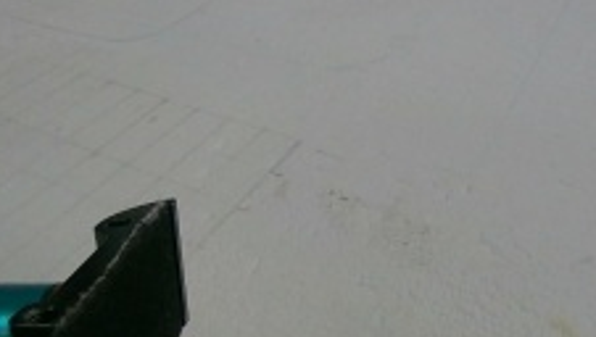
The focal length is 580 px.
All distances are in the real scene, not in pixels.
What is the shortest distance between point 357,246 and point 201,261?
2.19 inches

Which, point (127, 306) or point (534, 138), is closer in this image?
point (127, 306)

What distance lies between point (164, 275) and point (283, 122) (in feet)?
0.589

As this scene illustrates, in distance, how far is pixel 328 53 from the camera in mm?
317

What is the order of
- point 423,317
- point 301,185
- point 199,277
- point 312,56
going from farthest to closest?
point 312,56
point 301,185
point 199,277
point 423,317

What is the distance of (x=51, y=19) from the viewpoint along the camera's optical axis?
376 mm

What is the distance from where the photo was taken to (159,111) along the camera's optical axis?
28.3cm

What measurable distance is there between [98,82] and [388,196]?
6.79 inches

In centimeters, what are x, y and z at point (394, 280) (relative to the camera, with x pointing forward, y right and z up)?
(19.1, 3.3, -3.8)

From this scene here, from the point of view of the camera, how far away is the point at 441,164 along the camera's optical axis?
23.7 cm

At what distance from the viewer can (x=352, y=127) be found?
0.262 metres

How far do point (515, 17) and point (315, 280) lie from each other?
0.755 ft

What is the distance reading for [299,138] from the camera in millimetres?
259

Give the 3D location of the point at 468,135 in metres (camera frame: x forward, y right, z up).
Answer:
(0.251, 0.076, 0.014)

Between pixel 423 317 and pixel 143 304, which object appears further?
pixel 423 317

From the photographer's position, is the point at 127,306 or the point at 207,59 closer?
the point at 127,306

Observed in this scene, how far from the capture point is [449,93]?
0.280 metres

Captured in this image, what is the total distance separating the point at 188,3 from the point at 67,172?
0.172 m

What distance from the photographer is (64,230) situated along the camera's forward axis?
0.733 ft

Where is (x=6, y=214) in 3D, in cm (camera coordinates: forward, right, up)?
(23.3, -11.5, -1.9)

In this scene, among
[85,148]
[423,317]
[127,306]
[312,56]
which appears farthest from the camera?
[312,56]

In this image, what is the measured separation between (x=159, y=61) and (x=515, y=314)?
0.230m

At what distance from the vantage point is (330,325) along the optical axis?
0.588 ft
